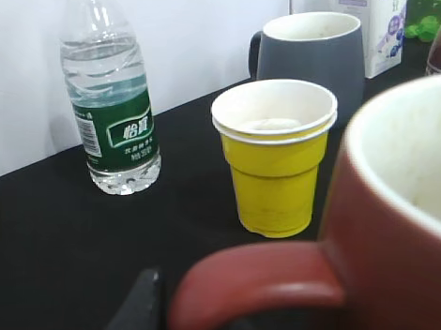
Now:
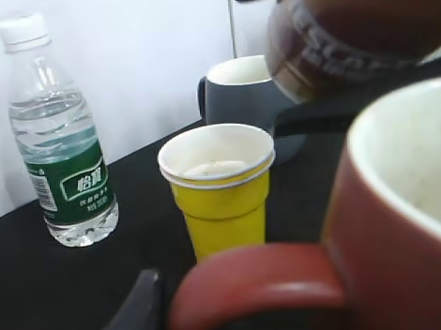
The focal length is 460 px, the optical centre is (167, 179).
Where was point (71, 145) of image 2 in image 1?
[120, 92]
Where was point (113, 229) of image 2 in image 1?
[154, 180]
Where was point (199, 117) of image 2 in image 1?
[247, 76]
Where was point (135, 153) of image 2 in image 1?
[181, 106]
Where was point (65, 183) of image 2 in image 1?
[111, 129]
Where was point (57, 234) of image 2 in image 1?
[99, 181]
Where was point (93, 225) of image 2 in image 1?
[134, 175]
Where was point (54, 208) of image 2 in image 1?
[99, 154]
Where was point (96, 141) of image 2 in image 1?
[145, 89]
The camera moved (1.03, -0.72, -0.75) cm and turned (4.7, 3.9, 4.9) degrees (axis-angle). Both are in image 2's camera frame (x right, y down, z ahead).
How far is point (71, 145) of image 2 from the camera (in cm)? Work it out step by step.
Same point in image 1: (120, 92)
Lens distortion: small
Corrected for the turn = (120, 92) rotated by (-4.7, -3.9, -4.9) degrees = (83, 136)
Shift in x = 83 - 71 = 12 px
Pixels from centre = 83 - 167 = -84 px
Depth = (focal length * move right - pixels from centre * move ahead) / shift = (460 * 1.03 - (-84) * (-0.75)) / 12 = (473.8 - 63) / 12 = 410.8 / 12 = 34.2 cm
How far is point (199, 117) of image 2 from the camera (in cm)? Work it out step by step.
Same point in image 1: (247, 76)
Lens distortion: small
Corrected for the turn = (247, 76) rotated by (-4.7, -3.9, -4.9) degrees = (207, 111)
Shift in x = 207 - 199 = 8 px, too small to triangulate
Depth ≈ 56.3 cm
